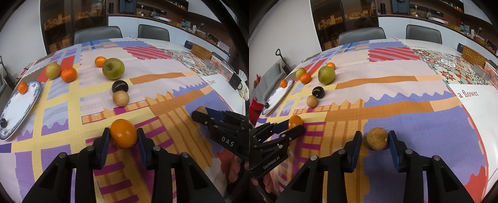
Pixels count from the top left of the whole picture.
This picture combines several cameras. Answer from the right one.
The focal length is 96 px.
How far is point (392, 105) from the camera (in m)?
0.161
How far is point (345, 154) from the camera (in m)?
0.074
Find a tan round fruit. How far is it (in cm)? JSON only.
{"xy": [377, 138], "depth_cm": 10.5}
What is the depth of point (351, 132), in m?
0.136
